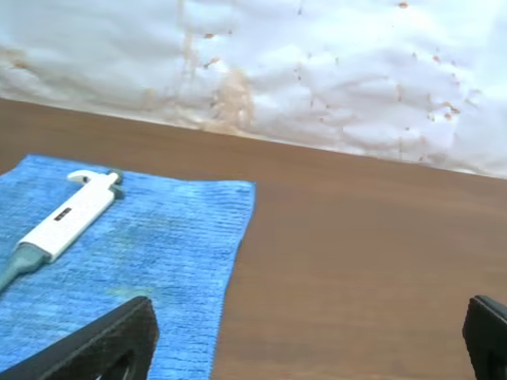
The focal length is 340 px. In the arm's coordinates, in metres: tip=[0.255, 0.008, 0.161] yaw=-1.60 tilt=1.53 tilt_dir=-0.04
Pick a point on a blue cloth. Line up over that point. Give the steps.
Blue cloth: at (155, 251)
Where the gripper would land: below the picture
Offset right in the picture: about -0.131 m
Offset up in the picture: about 0.189 m
Picture right, in the arm's axes = (cos(yaw), sin(yaw)) = (cos(-1.60), sin(-1.60)) = (-0.029, -1.000)
Picture up, in the arm's axes = (-sin(yaw), cos(yaw)) = (1.000, -0.029)
Move = offset right * picture right + offset up * picture up = -0.131 * (-0.029, -1.000) + 0.189 * (1.000, -0.029) = (0.193, 0.126) m
Target = tip + move = (0.255, 0.008) + (0.193, 0.126) = (0.448, 0.134) m
Length of the move = sqrt(0.193^2 + 0.126^2) = 0.230 m
Already lined up (within 0.02 m)? 0.230 >= 0.02, so no
